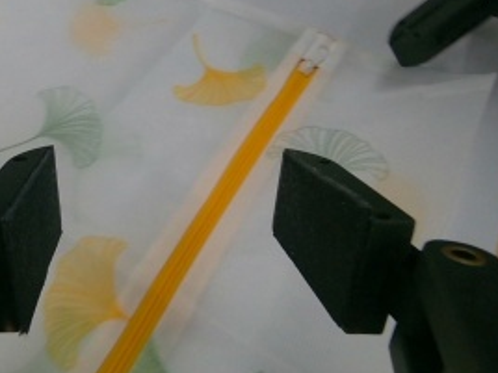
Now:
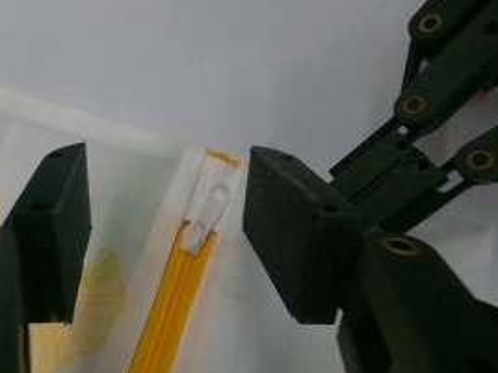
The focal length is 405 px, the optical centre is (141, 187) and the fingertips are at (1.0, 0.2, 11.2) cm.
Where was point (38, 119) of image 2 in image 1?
[222, 6]
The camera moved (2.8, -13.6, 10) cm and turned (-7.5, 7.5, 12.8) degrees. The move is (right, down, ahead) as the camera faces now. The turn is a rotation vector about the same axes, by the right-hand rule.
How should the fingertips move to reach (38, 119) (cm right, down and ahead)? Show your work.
In image 1: (222, 6)
Lens distortion: small
Without the rotation = (222, 6) rotated by (7.5, -7.5, -12.8) degrees = (122, -68)
Disparity in y = -68 - 119 = -187 px
Pixels from centre = -68 - 187 = -255 px
Depth = (focal length · move down - pixels from centre · move ahead) / disparity = (405 · (-13.6) - (-255) · 10) / (-187) = (-5508 - (-2550)) / (-187) = -2958 / (-187) = 15.8 cm
Right of the camera = (x - centre x) · depth / focal length = (38 - 141) · 15.8 / 405 = -4.0 cm
Down from the camera = (y - centre y) · depth / focal length = (119 - 187) · 15.8 / 405 = -2.7 cm
From the fingertips = (right, down, depth) - fingertips = (-4.0, -2.7, 15.8) - (1.0, 0.2, 11.2) = (-5.0, -2.9, 4.6) cm
Between the fingers? no
